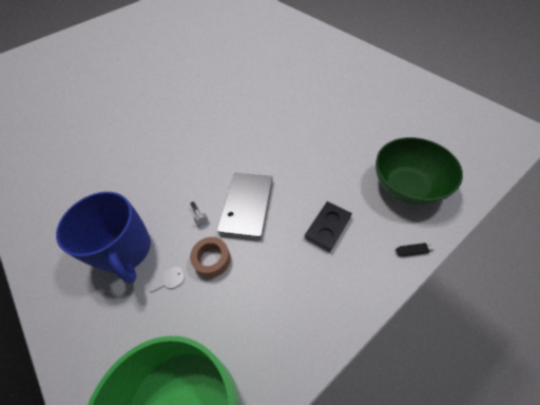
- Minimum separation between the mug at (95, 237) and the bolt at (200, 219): 6.4 centimeters
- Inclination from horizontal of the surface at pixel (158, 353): 86°
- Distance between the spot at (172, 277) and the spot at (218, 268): 6.6 centimeters
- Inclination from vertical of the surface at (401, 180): 90°
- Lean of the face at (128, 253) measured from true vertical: 5°
